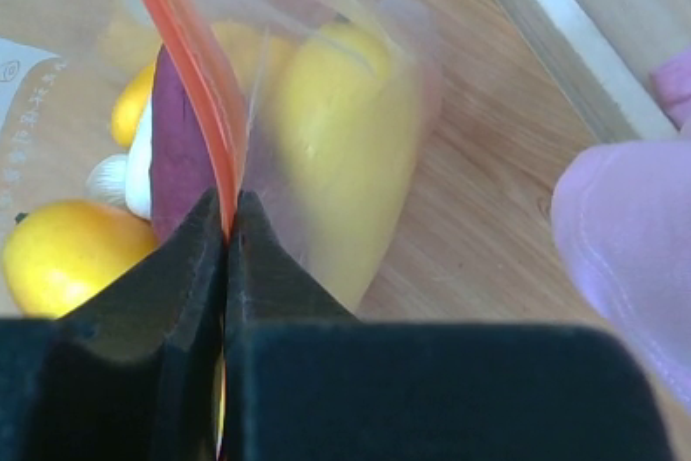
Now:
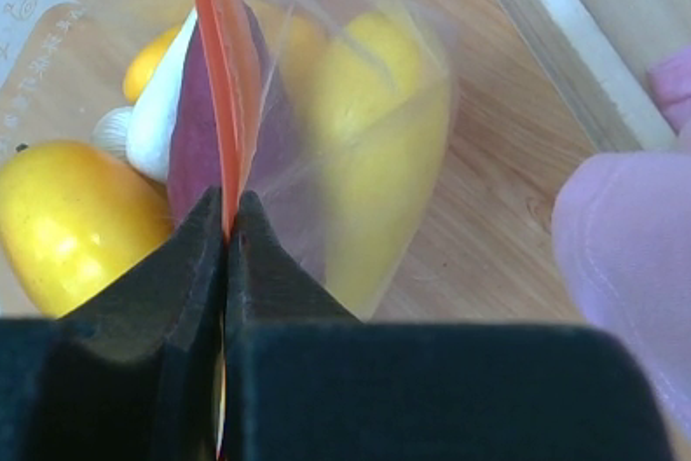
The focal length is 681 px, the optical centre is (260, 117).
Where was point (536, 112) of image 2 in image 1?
[544, 116]
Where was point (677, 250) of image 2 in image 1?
[659, 223]
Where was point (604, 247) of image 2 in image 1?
[597, 227]
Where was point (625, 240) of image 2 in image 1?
[615, 219]
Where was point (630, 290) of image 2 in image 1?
[621, 265]
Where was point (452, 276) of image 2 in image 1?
[468, 277]
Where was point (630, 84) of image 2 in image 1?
[632, 85]
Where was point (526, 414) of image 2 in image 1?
on the gripper
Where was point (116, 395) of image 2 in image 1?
on the gripper
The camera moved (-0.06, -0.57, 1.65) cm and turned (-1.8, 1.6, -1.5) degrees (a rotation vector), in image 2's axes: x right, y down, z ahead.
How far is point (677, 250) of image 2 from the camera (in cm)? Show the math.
Match in image 1: (659, 223)
Lens distortion: small
Without the rotation = (659, 223) rotated by (1.8, -1.6, 1.5) degrees = (630, 210)
Disparity in x = 630 - 677 = -47 px
Pixels from centre = 630 - 260 = 370 px
Depth = (focal length * move right - pixels from centre * move ahead) / disparity = (681 * (-0.06) - 370 * 1.65) / (-47) = (-40.86 - 610.5) / (-47) = -651.36 / (-47) = 13.9 cm
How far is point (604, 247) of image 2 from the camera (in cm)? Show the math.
Match in image 1: (597, 227)
Lens distortion: small
Without the rotation = (597, 227) rotated by (1.8, -1.6, 1.5) degrees = (569, 212)
Disparity in x = 569 - 604 = -35 px
Pixels from centre = 569 - 260 = 309 px
Depth = (focal length * move right - pixels from centre * move ahead) / disparity = (681 * (-0.06) - 309 * 1.65) / (-35) = (-40.86 - 509.85) / (-35) = -550.71 / (-35) = 15.7 cm
